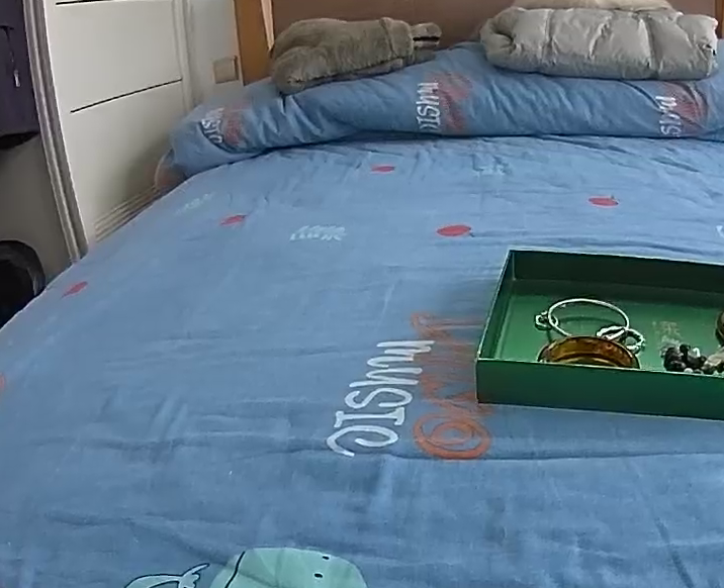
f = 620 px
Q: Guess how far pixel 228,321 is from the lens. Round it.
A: 0.63 m.
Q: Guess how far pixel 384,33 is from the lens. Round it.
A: 1.43 m.
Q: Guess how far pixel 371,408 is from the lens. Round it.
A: 0.44 m.
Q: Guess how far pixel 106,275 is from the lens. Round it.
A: 0.89 m.
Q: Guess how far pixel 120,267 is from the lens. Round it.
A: 0.90 m.
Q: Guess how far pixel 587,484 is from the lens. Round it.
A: 0.33 m.
